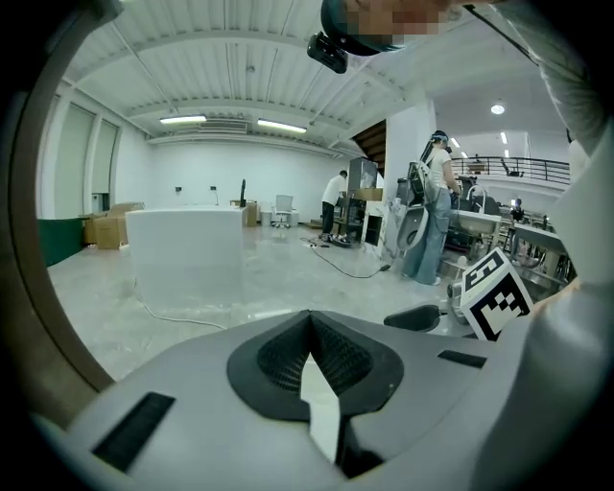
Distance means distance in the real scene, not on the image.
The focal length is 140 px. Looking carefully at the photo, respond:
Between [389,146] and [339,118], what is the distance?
159.8cm

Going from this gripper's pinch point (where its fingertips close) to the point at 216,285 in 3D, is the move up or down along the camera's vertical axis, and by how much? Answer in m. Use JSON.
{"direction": "down", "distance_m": 0.201}

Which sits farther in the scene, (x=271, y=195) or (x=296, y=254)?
(x=271, y=195)

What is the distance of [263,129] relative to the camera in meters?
3.56

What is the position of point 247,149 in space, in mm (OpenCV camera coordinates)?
(-1873, -2865, 3826)

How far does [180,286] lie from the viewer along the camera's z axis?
27.20 inches

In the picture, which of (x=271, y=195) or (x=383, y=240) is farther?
(x=271, y=195)

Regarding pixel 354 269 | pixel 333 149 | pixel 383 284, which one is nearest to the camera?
pixel 383 284

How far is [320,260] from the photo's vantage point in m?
1.81

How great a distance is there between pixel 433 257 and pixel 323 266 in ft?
4.28

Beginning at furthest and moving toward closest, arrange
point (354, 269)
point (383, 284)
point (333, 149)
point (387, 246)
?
point (333, 149) > point (387, 246) > point (354, 269) > point (383, 284)

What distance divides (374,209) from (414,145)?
165.1 cm

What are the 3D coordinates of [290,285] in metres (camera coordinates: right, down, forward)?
(-0.154, 0.344, 1.144)

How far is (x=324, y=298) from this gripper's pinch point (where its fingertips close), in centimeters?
100.1

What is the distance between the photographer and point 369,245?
2.38 meters

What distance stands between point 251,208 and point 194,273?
10.613 ft

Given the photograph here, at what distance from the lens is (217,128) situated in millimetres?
3148

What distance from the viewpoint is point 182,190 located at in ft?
11.86

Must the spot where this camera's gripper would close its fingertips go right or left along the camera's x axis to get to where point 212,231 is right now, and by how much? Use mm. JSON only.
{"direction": "left", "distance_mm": 512}

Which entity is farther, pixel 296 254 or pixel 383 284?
pixel 296 254

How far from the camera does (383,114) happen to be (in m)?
2.33

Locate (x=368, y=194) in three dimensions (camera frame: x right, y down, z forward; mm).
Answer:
(1225, -1001, 2808)

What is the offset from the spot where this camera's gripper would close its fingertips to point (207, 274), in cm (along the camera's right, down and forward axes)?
(-59.2, 13.2, 62.2)

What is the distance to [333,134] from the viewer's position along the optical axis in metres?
3.83

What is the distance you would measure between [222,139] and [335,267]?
16.052ft

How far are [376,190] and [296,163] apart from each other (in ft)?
9.39

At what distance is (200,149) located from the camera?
134.02 inches
